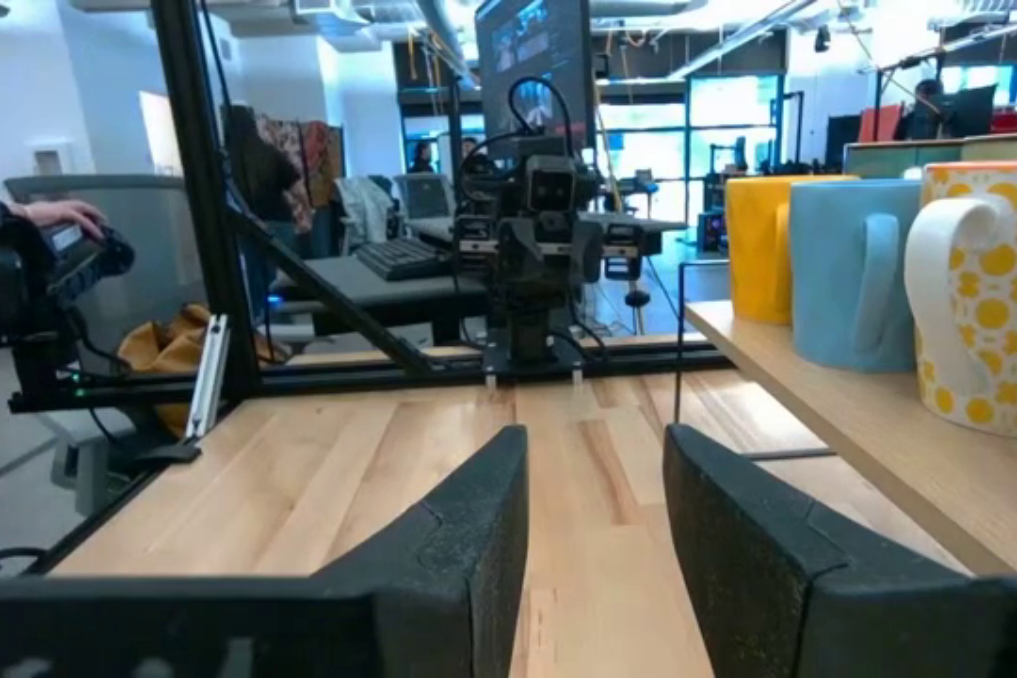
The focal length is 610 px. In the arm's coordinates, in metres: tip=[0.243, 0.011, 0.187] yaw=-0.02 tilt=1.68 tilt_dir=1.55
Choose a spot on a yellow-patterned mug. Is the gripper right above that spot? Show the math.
Yellow-patterned mug: at (984, 245)
Going straight down, the gripper lands: below the image
Offset right in the image ≈ 0.150 m
Offset up in the image ≈ 0.121 m
Image right, in the arm's axes = (cos(yaw), sin(yaw)) = (cos(-0.02), sin(-0.02)) = (1.000, -0.020)
Image up, in the arm's axes = (-sin(yaw), cos(yaw)) = (0.020, 1.000)
Move = offset right * image right + offset up * image up = 0.150 * (1.000, -0.020) + 0.121 * (0.020, 1.000) = (0.152, 0.118) m
Goal = tip + move = (0.243, 0.011) + (0.152, 0.118) = (0.395, 0.129) m
Length of the move = sqrt(0.152^2 + 0.118^2) = 0.192 m
Lined up (within 0.02 m)? 0.192 >= 0.02, so no
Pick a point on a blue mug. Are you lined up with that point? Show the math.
Blue mug: at (854, 215)
Going straight down, the gripper lands: below the image
Offset right in the image ≈ 0.141 m
Offset up in the image ≈ 0.202 m
Image right, in the arm's axes = (cos(yaw), sin(yaw)) = (cos(-0.02), sin(-0.02)) = (1.000, -0.020)
Image up, in the arm's axes = (-sin(yaw), cos(yaw)) = (0.020, 1.000)
Move = offset right * image right + offset up * image up = 0.141 * (1.000, -0.020) + 0.202 * (0.020, 1.000) = (0.145, 0.199) m
Goal = tip + move = (0.243, 0.011) + (0.145, 0.199) = (0.388, 0.210) m
Length of the move = sqrt(0.145^2 + 0.199^2) = 0.246 m
Lined up (within 0.02 m)? 0.246 >= 0.02, so no
